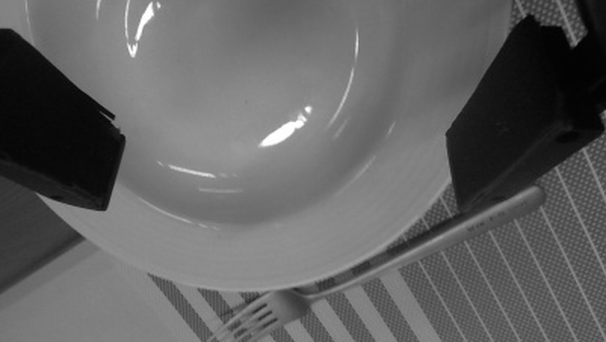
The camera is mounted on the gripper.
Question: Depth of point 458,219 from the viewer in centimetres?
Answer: approximately 16.3 centimeters

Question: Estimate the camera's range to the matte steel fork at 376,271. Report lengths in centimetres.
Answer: approximately 17.6 centimeters

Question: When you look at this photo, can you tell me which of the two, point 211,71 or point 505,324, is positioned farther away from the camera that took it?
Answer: point 505,324

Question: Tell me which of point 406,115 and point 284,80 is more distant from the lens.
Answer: point 284,80

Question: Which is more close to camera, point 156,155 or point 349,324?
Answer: point 156,155

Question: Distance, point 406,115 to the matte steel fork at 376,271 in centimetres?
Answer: approximately 9.2 centimeters

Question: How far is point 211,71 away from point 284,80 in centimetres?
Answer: approximately 3.3 centimeters

